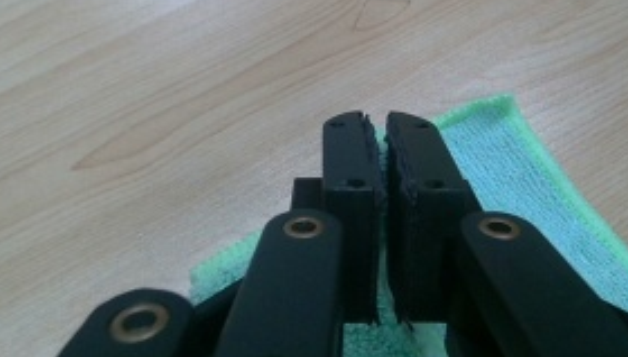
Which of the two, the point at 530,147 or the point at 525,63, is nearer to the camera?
the point at 530,147

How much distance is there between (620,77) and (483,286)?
0.185 m

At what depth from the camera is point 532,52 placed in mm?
207

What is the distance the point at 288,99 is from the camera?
197 mm

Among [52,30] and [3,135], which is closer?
[3,135]

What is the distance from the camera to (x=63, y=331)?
16.2 cm

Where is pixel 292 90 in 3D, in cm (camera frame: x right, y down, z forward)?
(-0.8, -3.6, 19.9)

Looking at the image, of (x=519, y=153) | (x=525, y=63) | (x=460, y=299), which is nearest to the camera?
(x=460, y=299)

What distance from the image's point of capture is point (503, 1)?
21.9cm

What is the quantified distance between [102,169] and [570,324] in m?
0.170

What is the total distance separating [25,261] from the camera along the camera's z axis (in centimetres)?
17.1

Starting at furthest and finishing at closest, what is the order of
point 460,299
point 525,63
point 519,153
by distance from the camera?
point 525,63
point 519,153
point 460,299

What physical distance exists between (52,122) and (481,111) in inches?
6.58

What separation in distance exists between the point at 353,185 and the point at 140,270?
0.110 meters

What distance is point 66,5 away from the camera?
21.7 cm

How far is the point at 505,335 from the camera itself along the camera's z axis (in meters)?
0.060

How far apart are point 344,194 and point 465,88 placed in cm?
13.6

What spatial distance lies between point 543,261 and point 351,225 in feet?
0.103

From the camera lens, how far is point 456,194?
0.265 ft

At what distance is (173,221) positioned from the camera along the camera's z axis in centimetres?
17.7

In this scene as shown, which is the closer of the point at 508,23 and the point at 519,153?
the point at 519,153

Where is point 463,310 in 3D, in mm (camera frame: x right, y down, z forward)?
(24, 21, 76)

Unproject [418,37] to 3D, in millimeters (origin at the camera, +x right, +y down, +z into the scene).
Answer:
(46, -62, 210)
